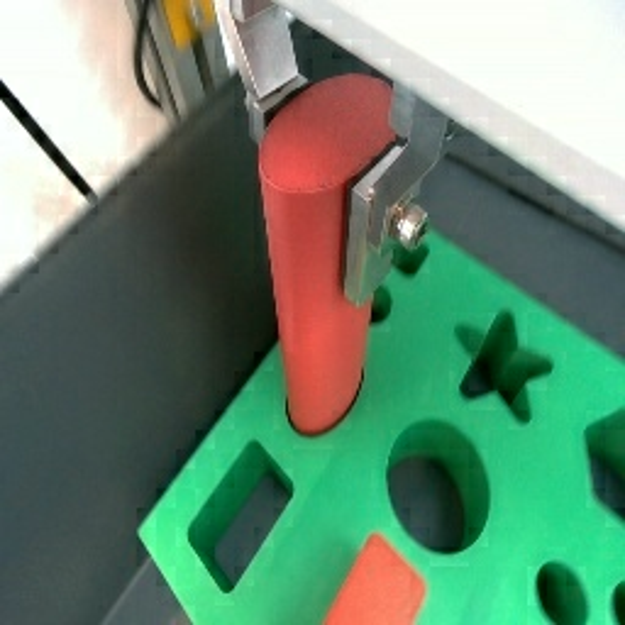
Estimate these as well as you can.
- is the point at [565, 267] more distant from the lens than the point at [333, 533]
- Yes.
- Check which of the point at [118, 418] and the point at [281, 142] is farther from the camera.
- The point at [118, 418].
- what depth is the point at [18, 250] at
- 0.233 m.
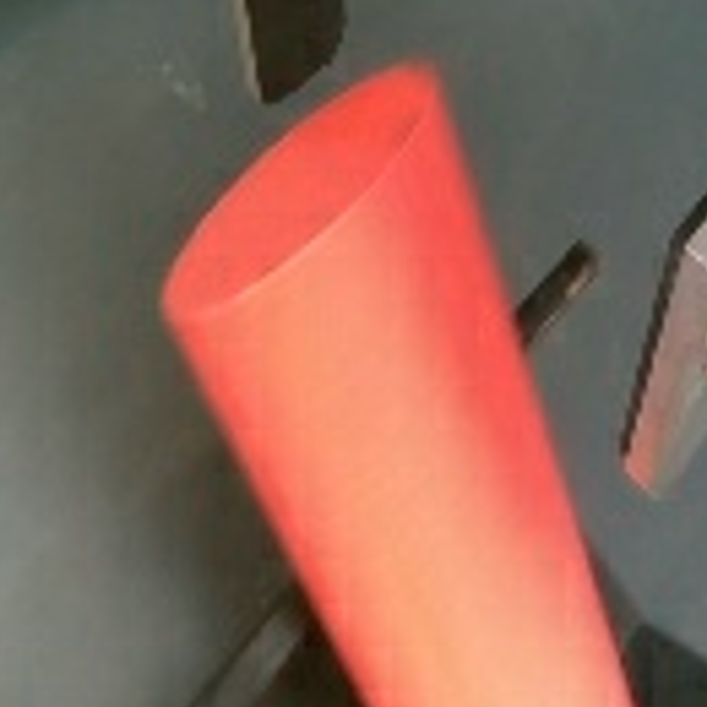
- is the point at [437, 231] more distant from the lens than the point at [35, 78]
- No.
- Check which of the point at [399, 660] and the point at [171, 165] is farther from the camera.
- The point at [171, 165].
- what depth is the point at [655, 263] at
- 0.282 m.
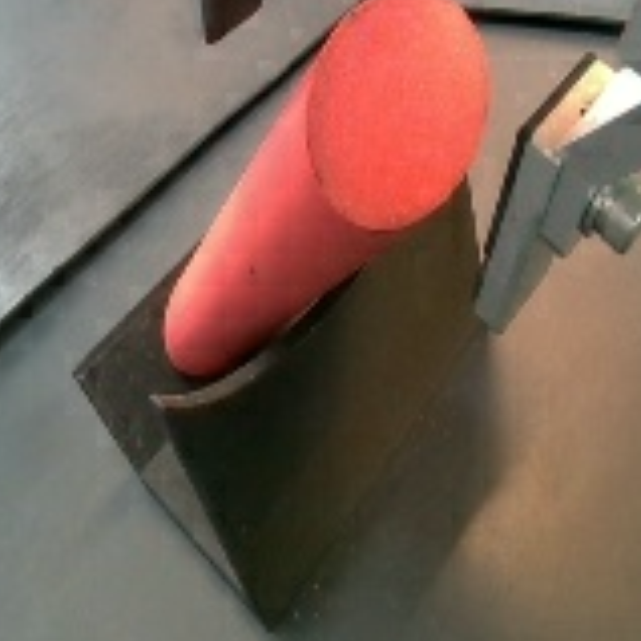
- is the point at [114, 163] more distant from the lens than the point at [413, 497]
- Yes.
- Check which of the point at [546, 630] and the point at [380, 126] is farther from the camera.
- The point at [546, 630].
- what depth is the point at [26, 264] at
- 0.353 m.
